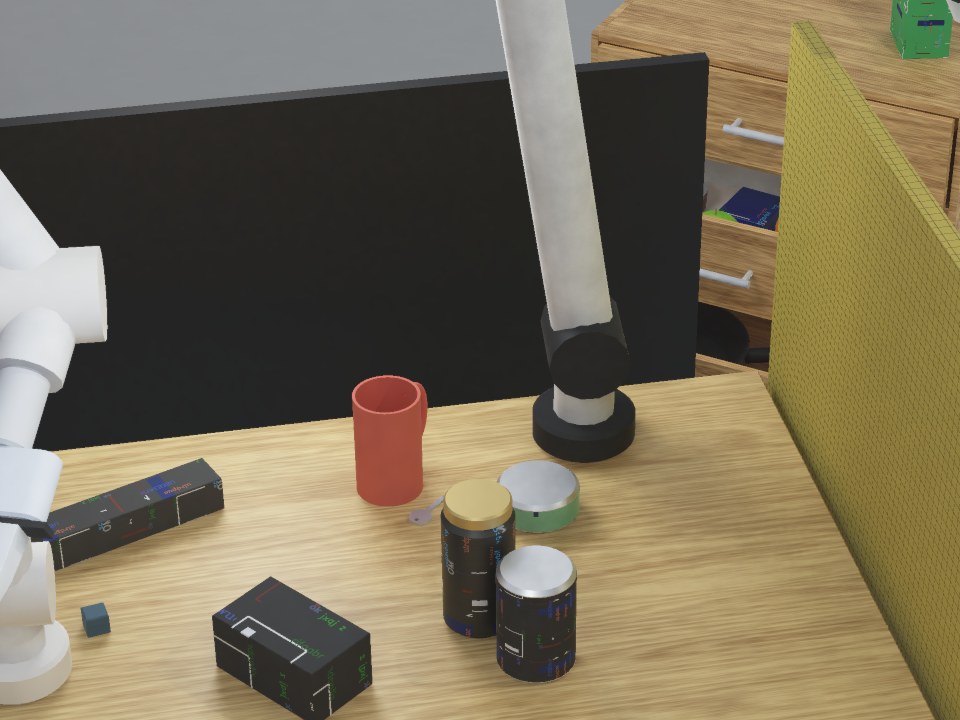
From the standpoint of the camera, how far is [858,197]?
2267 millimetres

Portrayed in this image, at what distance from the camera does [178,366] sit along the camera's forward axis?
2832 mm

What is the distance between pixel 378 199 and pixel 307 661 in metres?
0.766

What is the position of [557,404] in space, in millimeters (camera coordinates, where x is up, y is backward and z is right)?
(-47, -2499, 81)

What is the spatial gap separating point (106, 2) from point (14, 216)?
343.4 centimetres

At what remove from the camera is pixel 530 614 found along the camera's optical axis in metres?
2.158

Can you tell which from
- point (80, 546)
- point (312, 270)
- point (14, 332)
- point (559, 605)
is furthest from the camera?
point (312, 270)

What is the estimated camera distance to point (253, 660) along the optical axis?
2184 mm

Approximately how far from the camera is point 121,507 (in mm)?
2376

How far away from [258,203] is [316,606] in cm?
67.2

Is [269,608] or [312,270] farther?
[312,270]

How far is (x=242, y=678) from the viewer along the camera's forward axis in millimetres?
2211

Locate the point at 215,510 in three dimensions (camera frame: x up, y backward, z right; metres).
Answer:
(-0.153, -2.431, -0.269)

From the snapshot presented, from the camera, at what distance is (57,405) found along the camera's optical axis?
2.831 m

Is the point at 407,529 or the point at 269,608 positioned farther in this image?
the point at 407,529

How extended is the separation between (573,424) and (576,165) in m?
0.306

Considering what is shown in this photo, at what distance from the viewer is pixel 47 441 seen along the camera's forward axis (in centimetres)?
285.6
